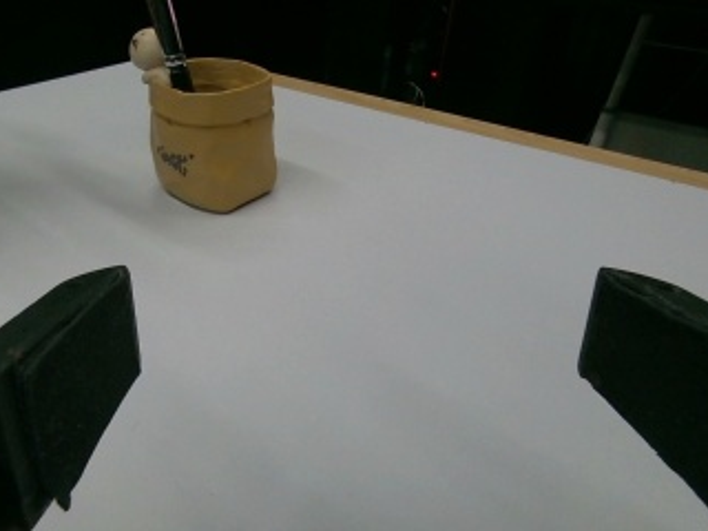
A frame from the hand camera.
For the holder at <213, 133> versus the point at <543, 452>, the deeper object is the holder at <213, 133>.
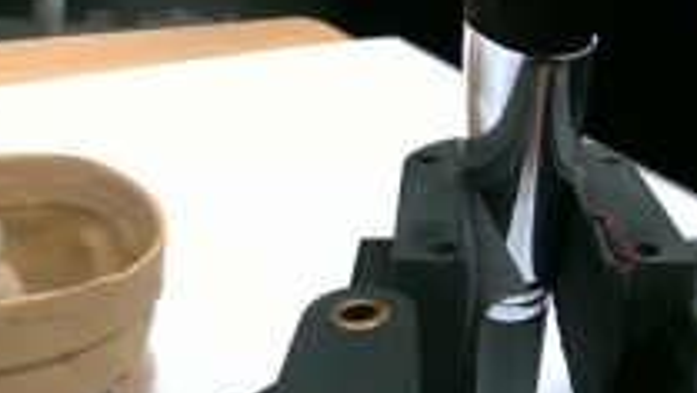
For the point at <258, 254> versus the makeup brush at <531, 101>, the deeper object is the point at <258, 254>.
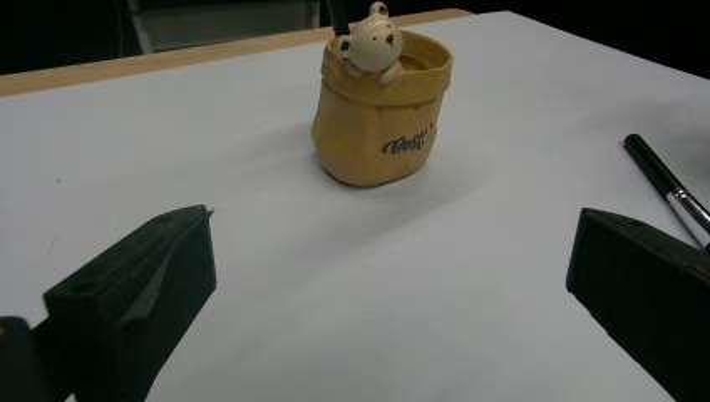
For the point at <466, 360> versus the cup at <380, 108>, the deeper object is the cup at <380, 108>.
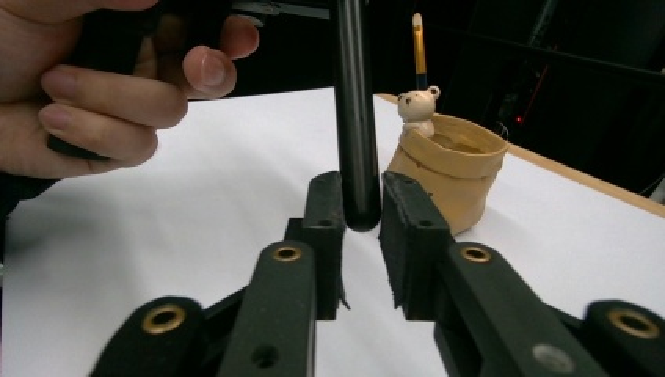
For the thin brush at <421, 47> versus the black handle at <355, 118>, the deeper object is the thin brush.
